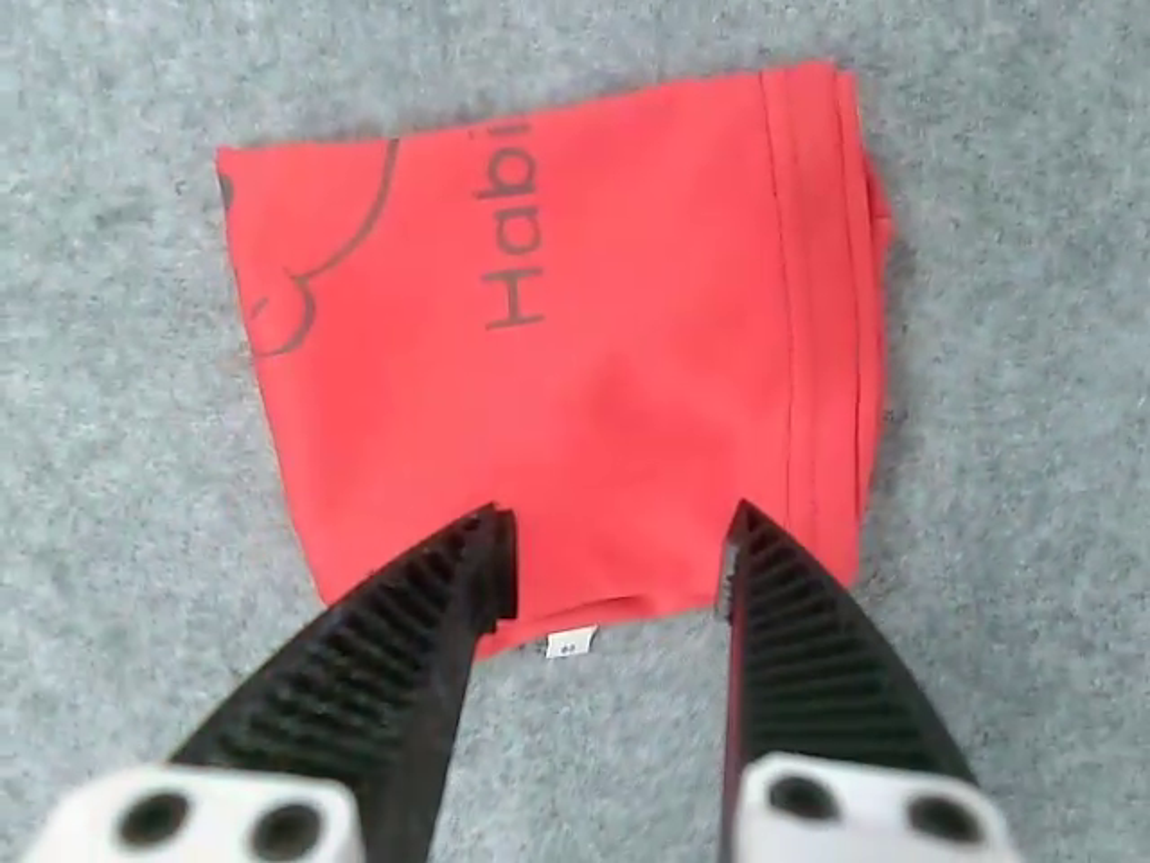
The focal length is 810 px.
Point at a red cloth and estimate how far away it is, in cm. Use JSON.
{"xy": [597, 315], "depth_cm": 21.7}
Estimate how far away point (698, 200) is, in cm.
21.3
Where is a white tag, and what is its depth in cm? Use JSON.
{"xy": [572, 642], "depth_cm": 25.5}
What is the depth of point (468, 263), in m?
0.217
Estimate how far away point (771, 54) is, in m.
0.230
